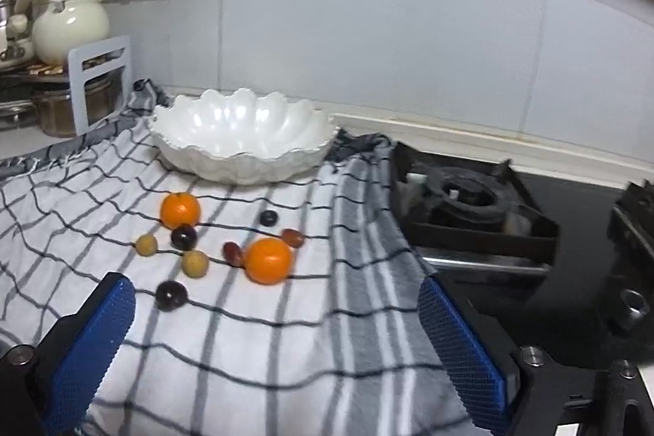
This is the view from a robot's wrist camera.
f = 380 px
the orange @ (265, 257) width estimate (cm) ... 4
